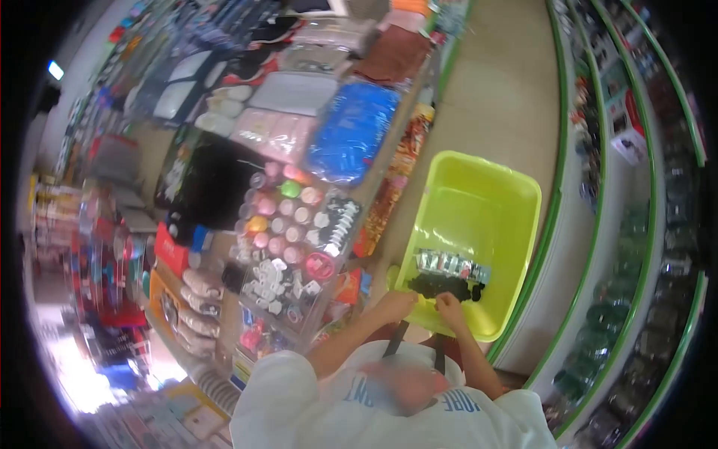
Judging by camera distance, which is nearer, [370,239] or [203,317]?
[203,317]

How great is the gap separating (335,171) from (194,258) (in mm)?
780

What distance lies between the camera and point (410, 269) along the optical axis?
0.919 metres

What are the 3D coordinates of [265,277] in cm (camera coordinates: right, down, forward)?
(-35.8, 20.9, 74.1)

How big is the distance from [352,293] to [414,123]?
104.0 cm

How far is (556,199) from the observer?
1.079 meters

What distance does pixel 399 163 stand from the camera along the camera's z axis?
1256 millimetres

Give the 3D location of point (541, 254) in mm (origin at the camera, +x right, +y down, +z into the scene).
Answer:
(1094, 221, 1099)

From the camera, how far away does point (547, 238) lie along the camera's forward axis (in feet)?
3.605

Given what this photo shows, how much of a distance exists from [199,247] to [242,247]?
284 mm

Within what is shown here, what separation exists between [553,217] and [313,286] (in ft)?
4.695

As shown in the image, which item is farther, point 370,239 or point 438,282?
point 370,239

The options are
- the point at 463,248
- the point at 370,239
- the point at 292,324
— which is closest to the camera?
the point at 292,324

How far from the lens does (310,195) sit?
73.1 cm

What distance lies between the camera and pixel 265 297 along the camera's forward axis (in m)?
0.731

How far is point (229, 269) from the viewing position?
0.770m

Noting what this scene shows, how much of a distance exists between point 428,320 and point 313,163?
0.622 meters

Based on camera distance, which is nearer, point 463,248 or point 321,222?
point 321,222

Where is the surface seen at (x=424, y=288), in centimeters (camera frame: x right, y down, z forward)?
(23.9, 28.3, 88.5)

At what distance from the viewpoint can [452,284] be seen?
86.9 cm

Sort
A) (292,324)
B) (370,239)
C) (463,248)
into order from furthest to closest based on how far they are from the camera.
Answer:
(370,239) > (463,248) > (292,324)

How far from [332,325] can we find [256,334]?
58.1cm

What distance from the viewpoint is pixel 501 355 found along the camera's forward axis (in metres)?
1.050
